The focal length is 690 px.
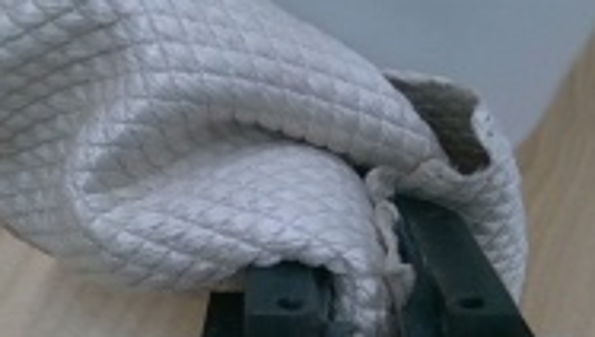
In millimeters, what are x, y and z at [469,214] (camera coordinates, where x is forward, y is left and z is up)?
(100, -25, -7)

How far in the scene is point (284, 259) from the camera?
8.9 cm

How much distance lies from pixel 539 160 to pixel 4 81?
122 mm

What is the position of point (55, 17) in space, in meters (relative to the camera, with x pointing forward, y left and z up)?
(0.084, 0.029, 0.018)

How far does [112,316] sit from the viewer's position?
145mm

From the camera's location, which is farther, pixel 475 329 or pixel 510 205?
pixel 510 205

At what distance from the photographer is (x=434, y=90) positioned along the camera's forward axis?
9.5 centimetres

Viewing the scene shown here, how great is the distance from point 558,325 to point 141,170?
0.330 ft

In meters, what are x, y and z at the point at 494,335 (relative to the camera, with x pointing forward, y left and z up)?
(0.075, -0.022, -0.018)

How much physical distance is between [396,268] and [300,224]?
0.045ft

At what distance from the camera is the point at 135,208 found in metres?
0.092

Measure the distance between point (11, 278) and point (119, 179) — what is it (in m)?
0.072

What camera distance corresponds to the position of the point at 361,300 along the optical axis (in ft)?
0.287

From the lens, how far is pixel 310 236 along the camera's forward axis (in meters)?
0.088

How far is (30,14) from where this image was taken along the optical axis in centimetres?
8.3

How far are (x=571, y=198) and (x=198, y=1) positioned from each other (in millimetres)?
108

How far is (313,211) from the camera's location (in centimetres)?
9.0

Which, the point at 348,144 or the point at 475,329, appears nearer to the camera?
the point at 475,329

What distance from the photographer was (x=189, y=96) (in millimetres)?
87
